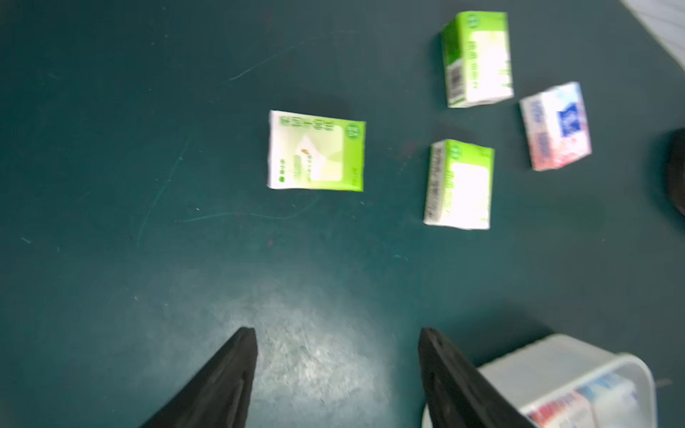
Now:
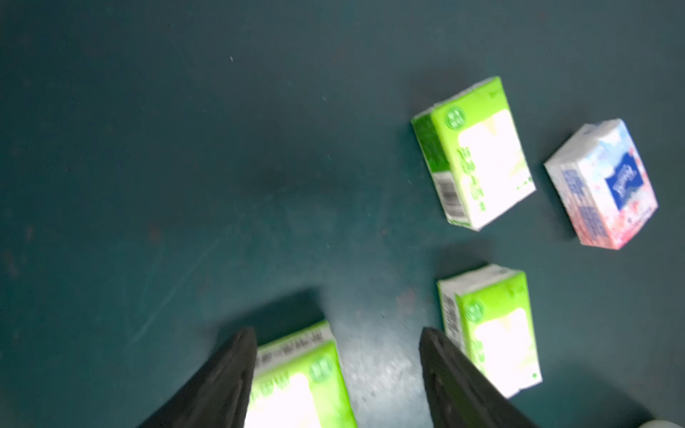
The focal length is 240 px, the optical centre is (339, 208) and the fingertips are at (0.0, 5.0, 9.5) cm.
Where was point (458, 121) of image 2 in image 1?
[475, 23]
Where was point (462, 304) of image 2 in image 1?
[448, 145]
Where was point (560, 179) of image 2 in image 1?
[527, 111]
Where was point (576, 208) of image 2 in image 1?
[533, 135]
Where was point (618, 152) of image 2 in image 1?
[569, 100]
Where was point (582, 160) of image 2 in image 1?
[544, 93]
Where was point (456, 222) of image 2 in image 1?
[455, 101]
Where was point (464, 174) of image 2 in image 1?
[469, 60]
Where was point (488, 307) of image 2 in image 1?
[465, 154]
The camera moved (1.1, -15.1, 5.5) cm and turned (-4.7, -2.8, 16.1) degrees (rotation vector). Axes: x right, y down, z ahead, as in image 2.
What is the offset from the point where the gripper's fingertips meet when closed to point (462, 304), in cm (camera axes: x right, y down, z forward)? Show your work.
Same point in image 1: (448, 145)
Lens distortion: small
With the camera's turn undone = (448, 145) rotated by (4.7, 2.8, -16.1) degrees = (440, 91)
Shift in y = 91 − 304 = -213 px
Pixels from centre = 91 − 208 = -117 px
Depth = (focal length × move down − pixels from centre × move ahead) / shift = (240 × (-15.1) − (-117) × 5.5) / (-213) = (-3624 − (-643.5)) / (-213) = -2980.5 / (-213) = 14.0 cm
Right of the camera ≈ 7.2 cm
Down from the camera ≈ 5.2 cm
Offset = (right, down, depth) − fingertips = (7.2, 5.2, 14.0) − (0.0, 5.0, 9.5) = (7.2, 0.2, 4.5) cm
If I closed now, would that point be between the fingertips? no
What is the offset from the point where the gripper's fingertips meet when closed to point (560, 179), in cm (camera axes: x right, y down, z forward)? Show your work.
Same point in image 1: (527, 111)
Lens distortion: small
With the camera's turn undone = (527, 111) rotated by (4.7, 2.8, -16.1) degrees = (515, 28)
Shift in y = 28 − 179 = -151 px
Pixels from centre = 28 − 208 = -180 px
Depth = (focal length × move down − pixels from centre × move ahead) / shift = (240 × (-15.1) − (-180) × 5.5) / (-151) = (-3624 − (-990)) / (-151) = -2634 / (-151) = 17.4 cm
Right of the camera = (x − centre x) × depth / focal length = (560 − 339) × 17.4 / 240 = 16.0 cm
Down from the camera = (y − centre y) × depth / focal length = (179 − 208) × 17.4 / 240 = -2.1 cm
Offset = (right, down, depth) − fingertips = (16.0, -2.1, 17.4) − (0.0, 5.0, 9.5) = (16.0, -7.1, 7.9) cm
If I closed now, would that point be between the fingertips? no
